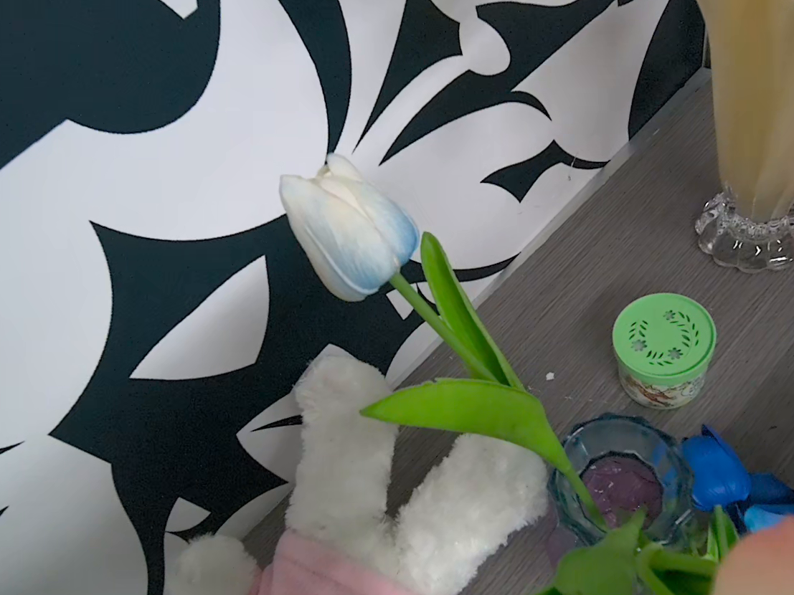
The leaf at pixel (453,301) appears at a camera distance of eight inches.
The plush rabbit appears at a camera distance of twelve inches.
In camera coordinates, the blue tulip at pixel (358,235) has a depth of six inches.
